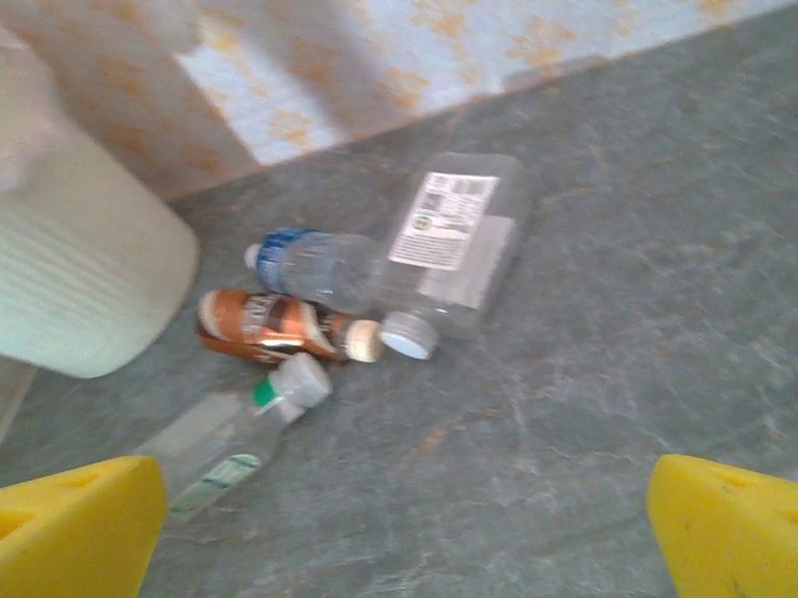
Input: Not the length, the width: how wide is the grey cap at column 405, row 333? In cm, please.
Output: Approx. 4.0 cm
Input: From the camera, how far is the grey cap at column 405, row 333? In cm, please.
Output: Approx. 34.1 cm
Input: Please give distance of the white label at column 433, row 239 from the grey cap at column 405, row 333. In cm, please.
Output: Approx. 7.3 cm
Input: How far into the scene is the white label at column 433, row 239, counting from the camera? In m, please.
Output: Approx. 0.360 m
